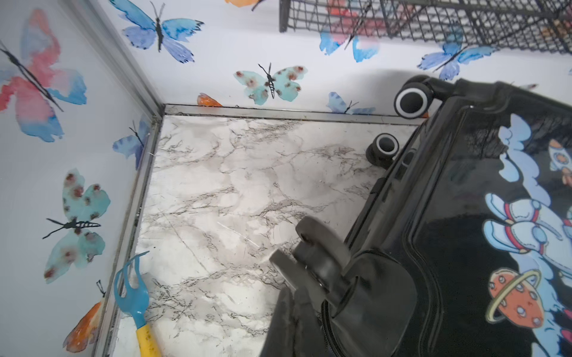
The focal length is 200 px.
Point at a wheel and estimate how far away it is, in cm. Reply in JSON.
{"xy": [414, 98], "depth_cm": 31.7}
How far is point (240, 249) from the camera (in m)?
0.368
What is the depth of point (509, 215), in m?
0.167
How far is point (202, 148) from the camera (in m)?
0.429
